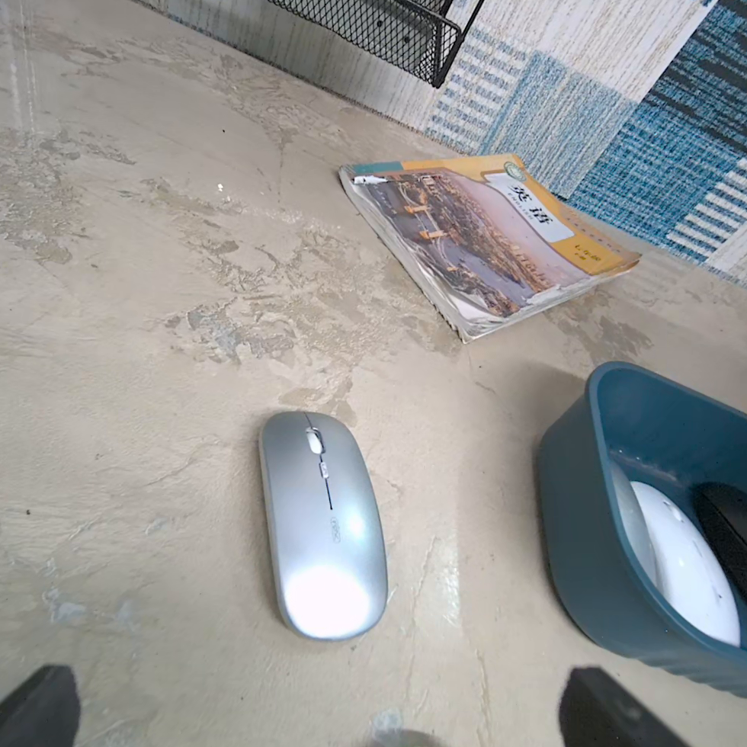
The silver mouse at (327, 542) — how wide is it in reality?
5.3cm.
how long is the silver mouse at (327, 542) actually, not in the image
10.3cm.
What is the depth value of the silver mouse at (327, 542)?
23.2cm.
